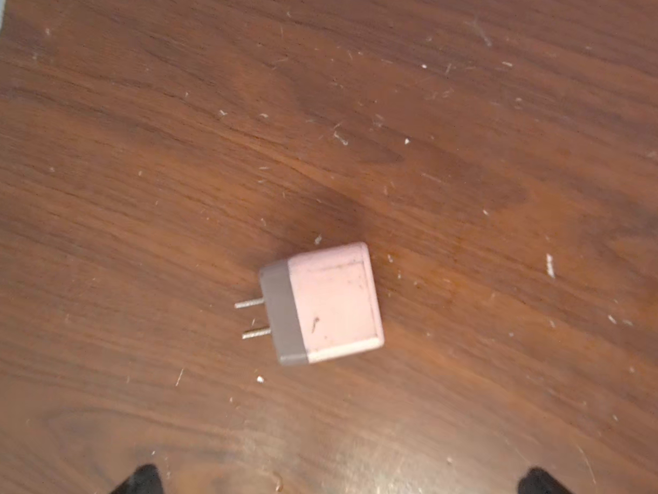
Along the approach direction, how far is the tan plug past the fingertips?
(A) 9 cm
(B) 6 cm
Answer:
(B) 6 cm
